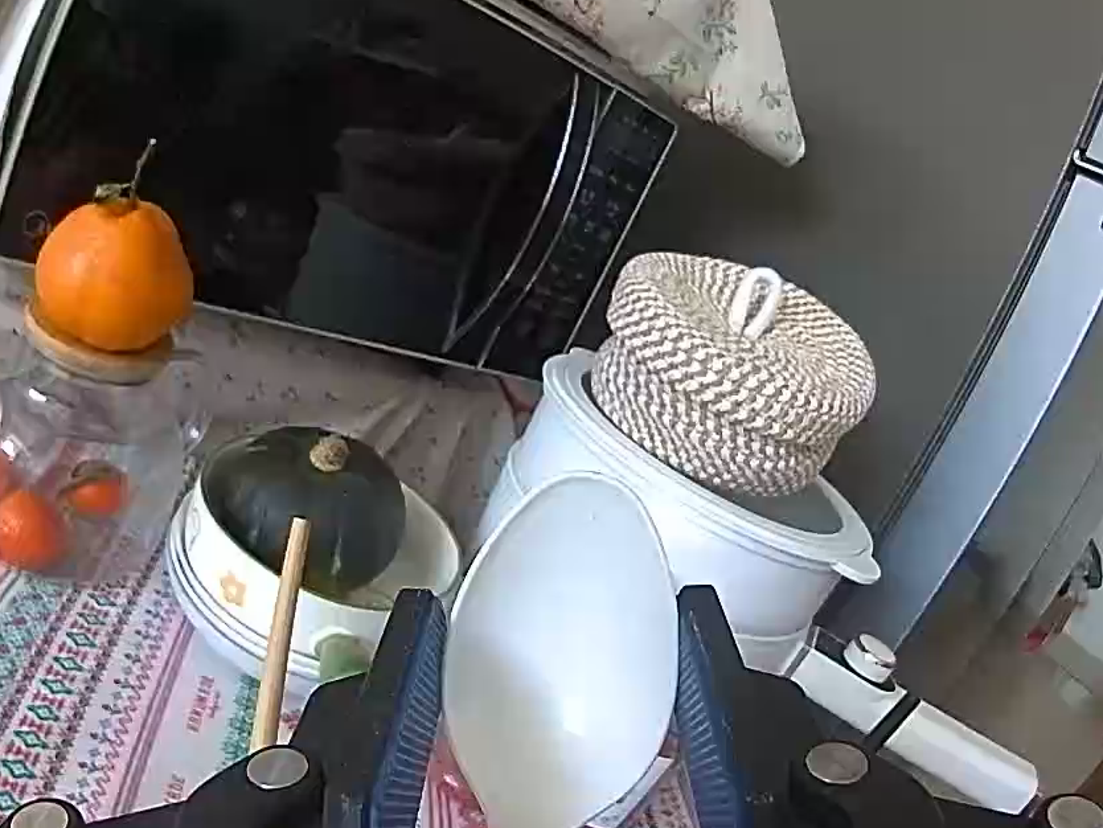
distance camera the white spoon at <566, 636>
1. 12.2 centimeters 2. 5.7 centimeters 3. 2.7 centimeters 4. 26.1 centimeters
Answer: 1
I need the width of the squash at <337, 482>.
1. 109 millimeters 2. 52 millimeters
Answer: 1
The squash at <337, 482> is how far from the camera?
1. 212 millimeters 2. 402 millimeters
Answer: 2
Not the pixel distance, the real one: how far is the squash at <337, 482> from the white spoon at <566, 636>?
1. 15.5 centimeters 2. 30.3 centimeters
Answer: 2
